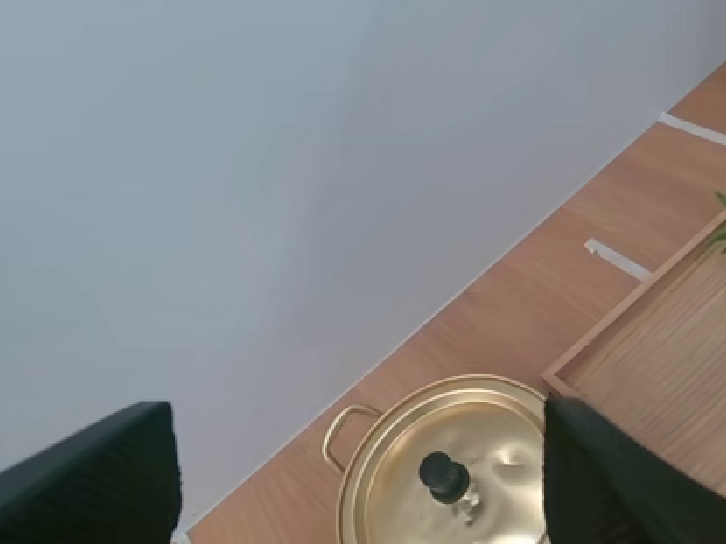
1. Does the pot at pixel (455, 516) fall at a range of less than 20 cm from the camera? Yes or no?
no
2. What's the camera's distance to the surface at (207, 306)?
53.2 cm
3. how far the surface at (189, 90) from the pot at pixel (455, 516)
32.0 cm
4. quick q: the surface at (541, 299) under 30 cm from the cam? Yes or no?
no
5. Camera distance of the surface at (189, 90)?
44.9 cm
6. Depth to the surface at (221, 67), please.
45.1 cm
